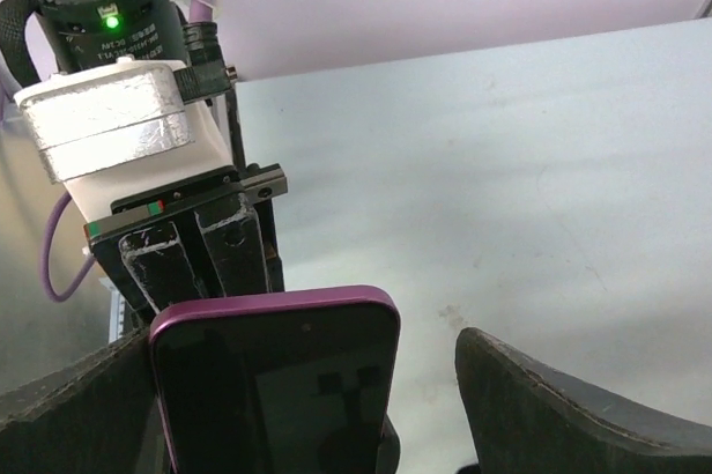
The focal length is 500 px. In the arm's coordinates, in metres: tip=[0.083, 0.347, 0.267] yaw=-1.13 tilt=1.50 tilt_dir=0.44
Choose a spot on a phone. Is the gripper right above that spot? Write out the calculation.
Phone: at (274, 361)
Spot straight below the gripper: (305, 337)
Error right in the picture ≈ -0.008 m
Error up in the picture ≈ -0.010 m
Picture right, in the arm's axes = (cos(yaw), sin(yaw)) = (cos(-1.13), sin(-1.13)) = (0.427, -0.904)
Picture up, in the arm's axes = (-sin(yaw), cos(yaw)) = (0.904, 0.427)
Move = error right × picture right + error up × picture up = -0.008 × (0.427, -0.904) + (-0.010) × (0.904, 0.427) = (-0.012, 0.003) m
Goal = tip + move = (0.083, 0.347) + (-0.012, 0.003) = (0.071, 0.350) m
Length of the move = √((-0.012)² + 0.003²) = 0.012 m
Lined up (within 0.02 m)? 0.012 < 0.02, so yes
